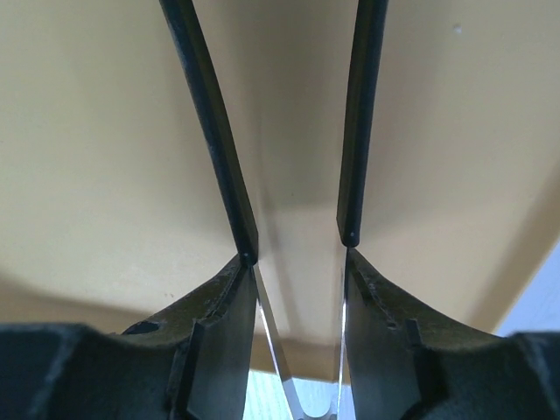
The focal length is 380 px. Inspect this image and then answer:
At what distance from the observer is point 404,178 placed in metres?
0.140

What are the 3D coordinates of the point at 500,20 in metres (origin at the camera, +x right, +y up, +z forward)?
(0.071, 0.061, 0.115)

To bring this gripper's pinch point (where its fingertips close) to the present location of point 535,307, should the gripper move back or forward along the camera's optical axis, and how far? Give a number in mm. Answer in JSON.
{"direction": "forward", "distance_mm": 24}

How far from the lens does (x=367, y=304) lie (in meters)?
0.088

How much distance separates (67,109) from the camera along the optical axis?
12.7 cm

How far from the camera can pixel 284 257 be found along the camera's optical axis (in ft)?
0.511

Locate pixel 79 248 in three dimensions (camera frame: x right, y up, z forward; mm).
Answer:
(-78, -15, 152)

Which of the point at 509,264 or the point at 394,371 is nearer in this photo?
the point at 394,371

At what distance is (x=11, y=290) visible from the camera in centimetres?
15.9

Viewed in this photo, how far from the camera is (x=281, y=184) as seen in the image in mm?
141

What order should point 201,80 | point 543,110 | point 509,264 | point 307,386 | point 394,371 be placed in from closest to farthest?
1. point 394,371
2. point 201,80
3. point 543,110
4. point 509,264
5. point 307,386

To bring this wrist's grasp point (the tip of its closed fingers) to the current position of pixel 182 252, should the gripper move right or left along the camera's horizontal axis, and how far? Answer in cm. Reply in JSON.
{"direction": "left", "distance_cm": 4.7}

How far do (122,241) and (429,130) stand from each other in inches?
4.84

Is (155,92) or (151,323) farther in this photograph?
(155,92)

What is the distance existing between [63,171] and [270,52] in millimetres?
84

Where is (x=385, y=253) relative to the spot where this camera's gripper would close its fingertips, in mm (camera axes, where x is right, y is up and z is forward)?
(36, -1, 6)

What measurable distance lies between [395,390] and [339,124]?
91 mm

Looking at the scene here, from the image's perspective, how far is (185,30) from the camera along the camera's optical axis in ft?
0.332

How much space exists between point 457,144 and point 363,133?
1.63 inches

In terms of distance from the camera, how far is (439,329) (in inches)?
2.79

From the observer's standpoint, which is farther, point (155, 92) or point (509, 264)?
point (509, 264)

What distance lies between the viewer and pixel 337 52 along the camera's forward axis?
12.0 centimetres

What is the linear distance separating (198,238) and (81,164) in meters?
0.048

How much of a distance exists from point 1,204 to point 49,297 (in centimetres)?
4.4

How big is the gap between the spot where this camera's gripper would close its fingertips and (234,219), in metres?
0.037

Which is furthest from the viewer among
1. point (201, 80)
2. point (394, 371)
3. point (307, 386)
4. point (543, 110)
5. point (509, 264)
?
point (307, 386)

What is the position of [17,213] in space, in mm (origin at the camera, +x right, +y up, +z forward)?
(-96, -1, 144)
